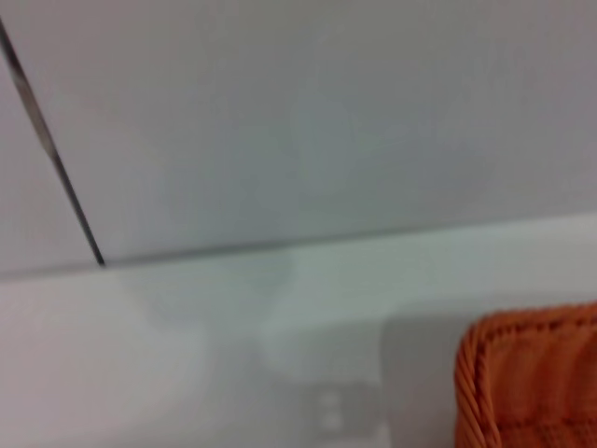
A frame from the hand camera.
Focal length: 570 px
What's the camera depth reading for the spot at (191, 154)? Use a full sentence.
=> The estimated depth of the spot at (191, 154) from the camera is 28.3 centimeters.
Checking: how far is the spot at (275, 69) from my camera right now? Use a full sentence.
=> The image puts the spot at (275, 69) at a depth of 24.3 centimeters.
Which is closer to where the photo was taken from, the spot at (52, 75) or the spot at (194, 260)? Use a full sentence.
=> In the comparison between the spot at (52, 75) and the spot at (194, 260), the closer to the camera is the spot at (52, 75).
